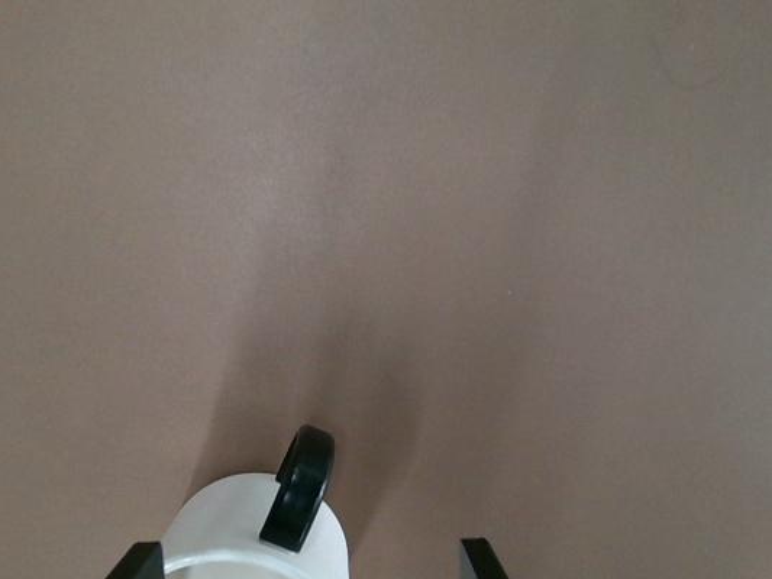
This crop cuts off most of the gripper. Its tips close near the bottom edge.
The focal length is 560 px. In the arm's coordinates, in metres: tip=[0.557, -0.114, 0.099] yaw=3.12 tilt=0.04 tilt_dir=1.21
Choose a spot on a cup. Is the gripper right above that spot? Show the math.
Cup: at (254, 549)
Spot straight below the gripper: (320, 492)
Offset right in the image ≈ -0.024 m
Offset up in the image ≈ -0.020 m
Image right, in the arm's axes = (cos(yaw), sin(yaw)) = (cos(3.12), sin(3.12)) = (-1.000, 0.022)
Image up, in the arm's axes = (-sin(yaw), cos(yaw)) = (-0.022, -1.000)
Move = offset right × image right + offset up × image up = -0.024 × (-1.000, 0.022) + (-0.020) × (-0.022, -1.000) = (0.024, 0.019) m
Goal = tip + move = (0.557, -0.114) + (0.024, 0.019) = (0.581, -0.095) m
Length of the move = √(0.024² + 0.019²) = 0.031 m
Lined up (within 0.02 m)? 0.031 ≥ 0.02, so no
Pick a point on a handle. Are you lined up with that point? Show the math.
Handle: at (306, 469)
Spot straight below the gripper: (320, 492)
Offset right in the image ≈ -0.005 m
Offset up in the image ≈ 0.009 m
Image right, in the arm's axes = (cos(yaw), sin(yaw)) = (cos(3.12), sin(3.12)) = (-1.000, 0.022)
Image up, in the arm's axes = (-sin(yaw), cos(yaw)) = (-0.022, -1.000)
Move = offset right × image right + offset up × image up = -0.005 × (-1.000, 0.022) + 0.009 × (-0.022, -1.000) = (0.005, -0.009) m
Goal = tip + move = (0.557, -0.114) + (0.005, -0.009) = (0.562, -0.123) m
Length of the move = √(0.005² + (-0.009)²) = 0.010 m
Lined up (within 0.02 m)? 0.010 < 0.02, so yes
